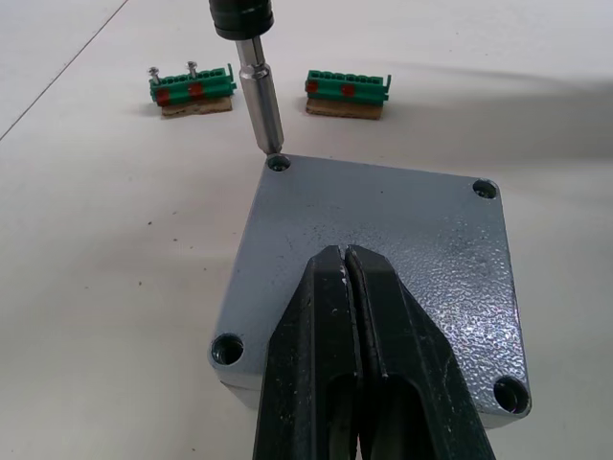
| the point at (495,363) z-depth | 3 in |
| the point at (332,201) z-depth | 5 in |
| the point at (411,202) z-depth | 5 in |
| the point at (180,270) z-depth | 6 in |
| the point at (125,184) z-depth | 7 in |
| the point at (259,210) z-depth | 4 in |
